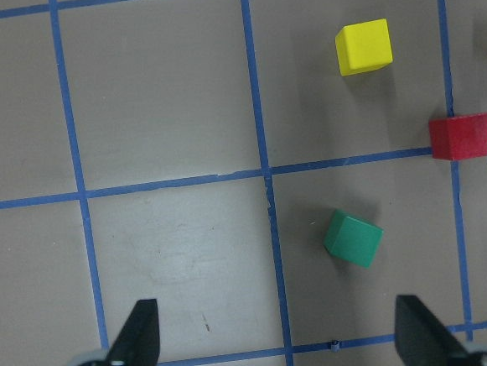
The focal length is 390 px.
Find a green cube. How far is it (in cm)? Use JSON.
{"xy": [352, 239], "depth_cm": 45.5}
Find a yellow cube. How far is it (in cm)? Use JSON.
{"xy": [363, 43], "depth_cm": 44.3}
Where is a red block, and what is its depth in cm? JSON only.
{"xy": [460, 137], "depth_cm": 44.9}
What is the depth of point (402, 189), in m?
0.503
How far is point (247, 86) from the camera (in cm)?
49.4
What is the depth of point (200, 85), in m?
0.494
